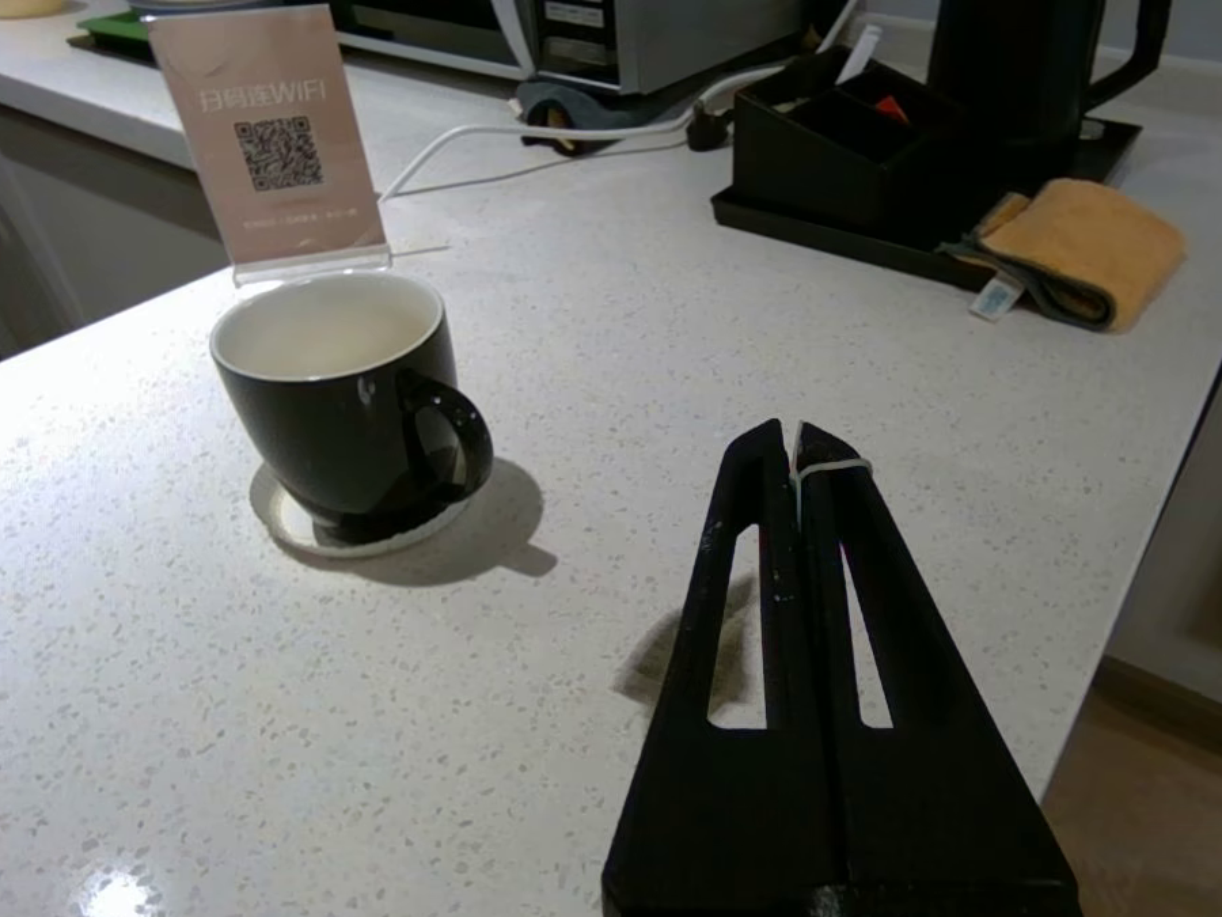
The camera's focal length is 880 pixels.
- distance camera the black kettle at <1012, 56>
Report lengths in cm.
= 66.6
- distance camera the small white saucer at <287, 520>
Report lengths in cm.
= 40.7
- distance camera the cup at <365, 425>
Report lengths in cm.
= 34.8
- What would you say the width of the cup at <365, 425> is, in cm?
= 8.5
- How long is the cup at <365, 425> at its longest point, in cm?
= 11.9
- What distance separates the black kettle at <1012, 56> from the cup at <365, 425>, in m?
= 0.576
